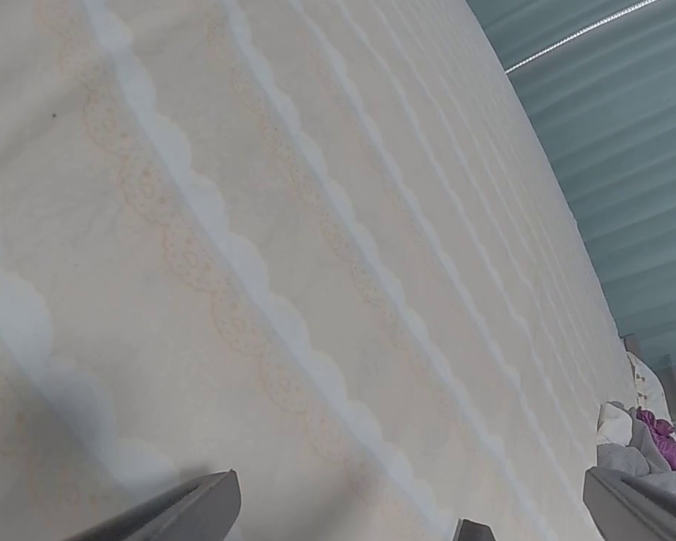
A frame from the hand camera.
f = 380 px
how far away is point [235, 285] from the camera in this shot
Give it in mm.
145
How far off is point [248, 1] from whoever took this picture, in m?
0.206
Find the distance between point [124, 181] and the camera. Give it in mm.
125
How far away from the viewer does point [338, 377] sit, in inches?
6.5
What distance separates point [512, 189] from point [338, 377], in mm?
463
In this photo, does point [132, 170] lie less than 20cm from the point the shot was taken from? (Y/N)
Y
